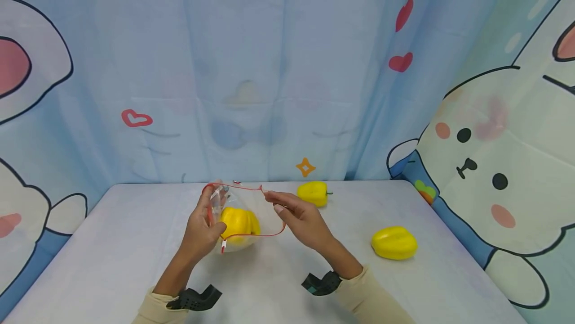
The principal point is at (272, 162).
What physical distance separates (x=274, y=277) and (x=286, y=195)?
228mm

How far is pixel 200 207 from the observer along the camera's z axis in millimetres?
391

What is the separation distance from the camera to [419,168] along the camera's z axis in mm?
733

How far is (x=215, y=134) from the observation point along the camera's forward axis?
0.601 m

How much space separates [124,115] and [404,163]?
2.782 ft

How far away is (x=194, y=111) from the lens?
1.814ft

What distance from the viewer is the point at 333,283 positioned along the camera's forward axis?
36.3cm

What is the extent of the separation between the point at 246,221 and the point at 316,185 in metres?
0.272

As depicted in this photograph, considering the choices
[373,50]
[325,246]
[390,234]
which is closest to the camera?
[325,246]

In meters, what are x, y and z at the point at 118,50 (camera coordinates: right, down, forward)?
(-0.310, -0.249, 0.443)

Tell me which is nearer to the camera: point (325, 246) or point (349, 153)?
point (325, 246)

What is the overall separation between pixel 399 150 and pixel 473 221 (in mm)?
266

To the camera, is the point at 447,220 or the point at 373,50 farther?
the point at 447,220

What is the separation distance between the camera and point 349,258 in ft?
1.197

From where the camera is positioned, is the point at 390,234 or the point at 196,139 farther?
the point at 196,139

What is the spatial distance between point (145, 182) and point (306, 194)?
1.726ft

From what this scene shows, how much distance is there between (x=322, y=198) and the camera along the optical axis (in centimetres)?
63.2

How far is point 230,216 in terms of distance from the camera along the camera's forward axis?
440mm

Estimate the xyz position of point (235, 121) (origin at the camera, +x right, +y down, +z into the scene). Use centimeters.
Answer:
(-9.5, -11.7, 57.0)

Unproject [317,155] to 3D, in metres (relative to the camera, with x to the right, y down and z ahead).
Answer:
(0.142, -0.022, 0.694)

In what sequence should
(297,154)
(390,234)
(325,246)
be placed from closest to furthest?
1. (325,246)
2. (390,234)
3. (297,154)

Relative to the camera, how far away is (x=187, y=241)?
14.41 inches

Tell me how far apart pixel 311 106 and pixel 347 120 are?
109 millimetres
